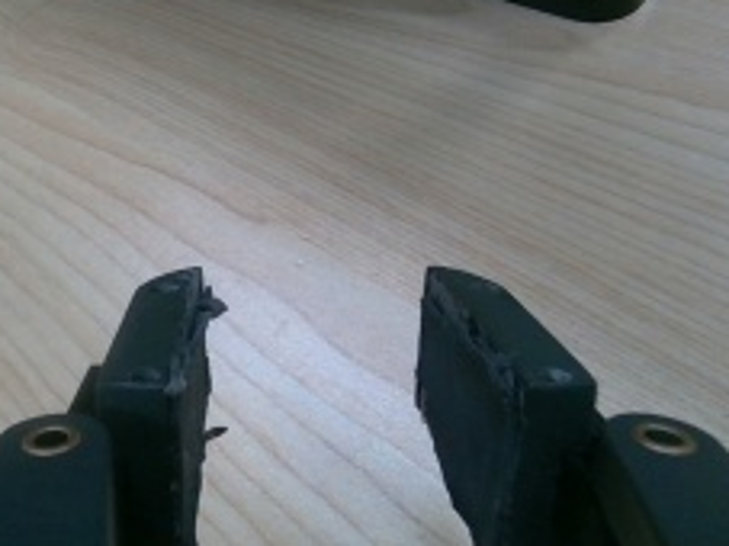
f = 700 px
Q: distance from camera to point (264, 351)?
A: ~16.5 cm
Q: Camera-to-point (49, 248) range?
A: ~18.9 cm
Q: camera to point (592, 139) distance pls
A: ~18.8 cm
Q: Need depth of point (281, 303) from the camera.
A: ~17.2 cm
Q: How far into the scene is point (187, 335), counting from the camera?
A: ~8.2 cm
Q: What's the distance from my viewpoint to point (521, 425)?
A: ~7.5 cm
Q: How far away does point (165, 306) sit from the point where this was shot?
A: ~8.7 cm
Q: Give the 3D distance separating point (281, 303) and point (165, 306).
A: ~8.5 cm
